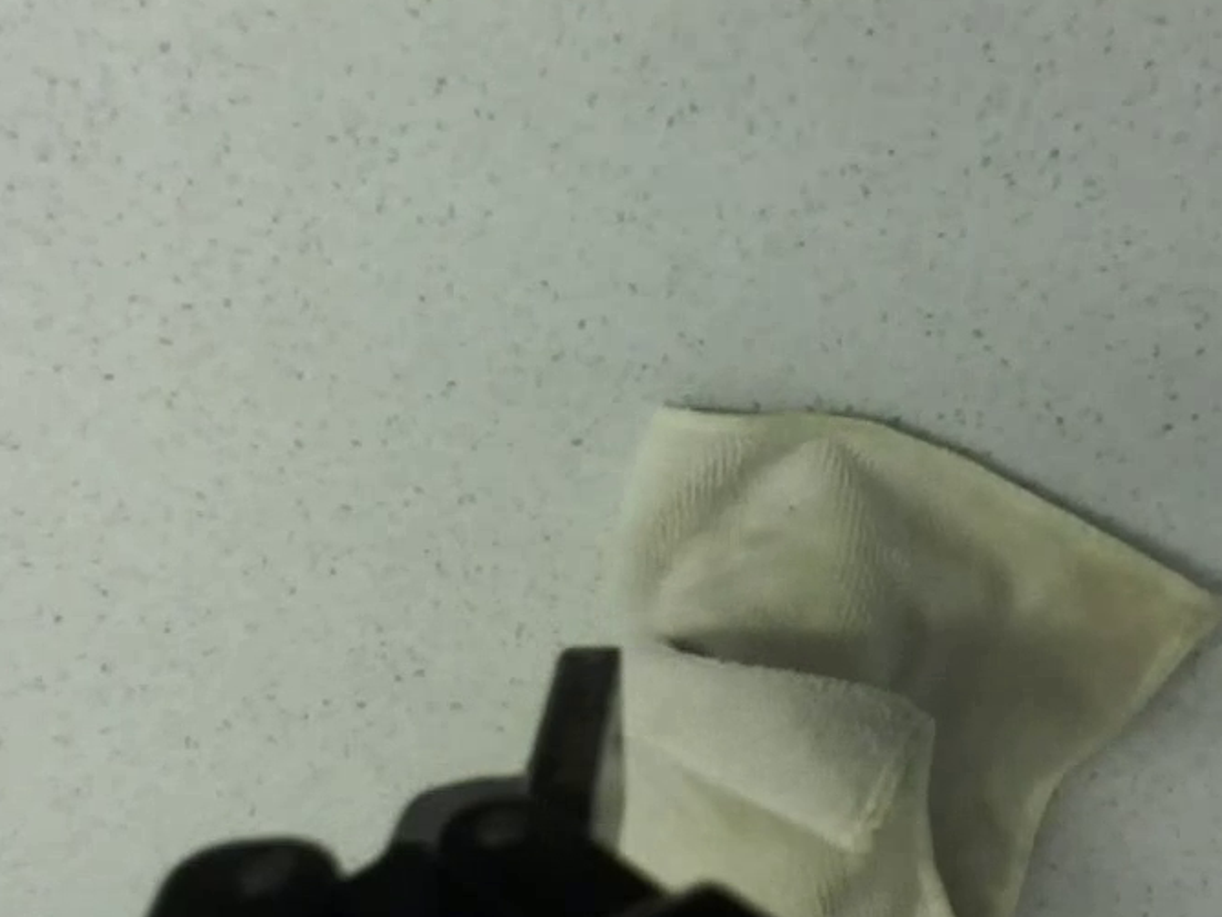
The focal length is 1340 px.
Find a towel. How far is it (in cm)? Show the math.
Location: (902, 637)
Edges: (611, 570), (1053, 790)
Apparent span = sqrt((1053 - 611)^2 + (790 - 570)^2) = 494 px
Physical span ≈ 12.8 cm
Depth = focal length * physical span / apparent span = 1340 * 12.8 / 494 = 34.7 cm
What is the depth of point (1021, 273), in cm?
30.3
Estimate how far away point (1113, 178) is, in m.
0.292
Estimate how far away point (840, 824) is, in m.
0.245
